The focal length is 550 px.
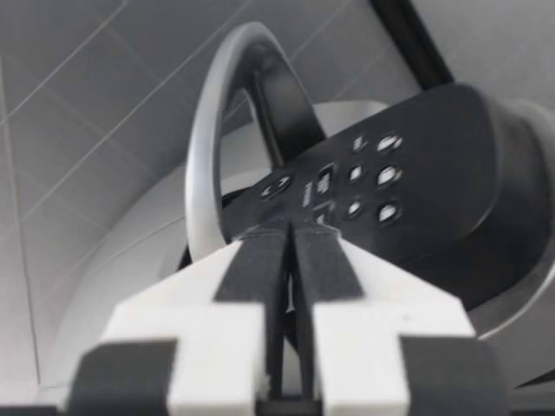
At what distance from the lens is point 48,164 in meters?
0.334

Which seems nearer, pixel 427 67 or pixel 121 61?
pixel 121 61

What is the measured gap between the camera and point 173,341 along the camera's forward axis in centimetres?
6.0

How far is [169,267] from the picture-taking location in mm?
274

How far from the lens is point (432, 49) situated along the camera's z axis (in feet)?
1.307

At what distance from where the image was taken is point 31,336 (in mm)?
376

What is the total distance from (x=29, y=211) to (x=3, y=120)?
0.059 metres

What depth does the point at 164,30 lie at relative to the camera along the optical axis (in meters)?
0.332

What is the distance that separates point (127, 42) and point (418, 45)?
0.200 m

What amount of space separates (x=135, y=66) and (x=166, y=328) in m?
0.300

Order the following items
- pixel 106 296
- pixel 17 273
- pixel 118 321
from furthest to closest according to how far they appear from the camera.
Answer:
pixel 17 273 → pixel 106 296 → pixel 118 321

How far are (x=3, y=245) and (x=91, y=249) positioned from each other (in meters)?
0.053

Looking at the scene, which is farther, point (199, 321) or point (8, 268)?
point (8, 268)

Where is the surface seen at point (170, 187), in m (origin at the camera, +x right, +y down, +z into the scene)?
(-0.076, -0.011, 0.336)

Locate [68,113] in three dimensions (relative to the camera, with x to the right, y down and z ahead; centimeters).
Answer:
(-13.4, -5.4, 32.8)

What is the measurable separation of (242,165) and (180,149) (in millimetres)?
86

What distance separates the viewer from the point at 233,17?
0.347 m

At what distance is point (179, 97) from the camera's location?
1.160ft

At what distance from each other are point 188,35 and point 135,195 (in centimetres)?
10.9

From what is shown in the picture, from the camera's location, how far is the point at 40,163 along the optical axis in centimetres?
33.2

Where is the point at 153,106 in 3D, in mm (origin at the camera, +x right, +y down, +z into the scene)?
(-89, -62, 348)

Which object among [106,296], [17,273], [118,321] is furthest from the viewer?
[17,273]
